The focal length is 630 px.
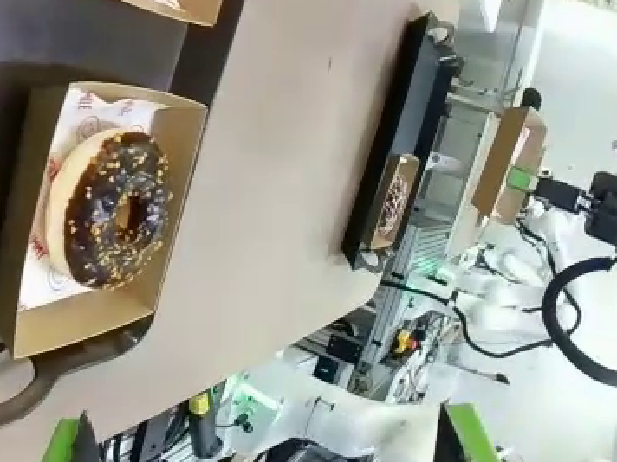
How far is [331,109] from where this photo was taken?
0.68 metres

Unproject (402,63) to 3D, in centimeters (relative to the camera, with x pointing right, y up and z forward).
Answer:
(13.3, 23.2, 84.3)

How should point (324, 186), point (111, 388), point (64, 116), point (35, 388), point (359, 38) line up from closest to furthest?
point (64, 116)
point (35, 388)
point (111, 388)
point (359, 38)
point (324, 186)

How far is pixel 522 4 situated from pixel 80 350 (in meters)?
3.82

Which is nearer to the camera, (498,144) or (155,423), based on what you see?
(498,144)

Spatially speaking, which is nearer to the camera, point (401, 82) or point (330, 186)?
point (330, 186)

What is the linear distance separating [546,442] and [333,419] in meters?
3.17

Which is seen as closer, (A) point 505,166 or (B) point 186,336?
(B) point 186,336

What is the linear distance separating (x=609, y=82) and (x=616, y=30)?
1.318ft

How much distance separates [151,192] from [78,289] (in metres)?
0.08

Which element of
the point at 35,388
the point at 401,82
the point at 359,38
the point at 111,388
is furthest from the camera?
the point at 401,82

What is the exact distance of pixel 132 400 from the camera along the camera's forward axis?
0.49 metres

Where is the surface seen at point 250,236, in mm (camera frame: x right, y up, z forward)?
(-55, -5, 594)

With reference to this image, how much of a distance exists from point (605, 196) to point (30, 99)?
72.3 centimetres

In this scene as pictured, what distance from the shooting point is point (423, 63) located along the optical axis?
3.110 feet

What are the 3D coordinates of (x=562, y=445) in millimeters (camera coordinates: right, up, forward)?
(1639, -1373, 3646)

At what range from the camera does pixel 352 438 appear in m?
1.05

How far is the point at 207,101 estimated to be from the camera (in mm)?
402

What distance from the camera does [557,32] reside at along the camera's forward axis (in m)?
3.95

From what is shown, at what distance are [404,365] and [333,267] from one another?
2.01 meters

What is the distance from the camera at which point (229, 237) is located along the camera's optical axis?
1.819ft

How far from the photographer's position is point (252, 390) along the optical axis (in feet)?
3.56

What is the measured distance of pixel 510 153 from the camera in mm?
692
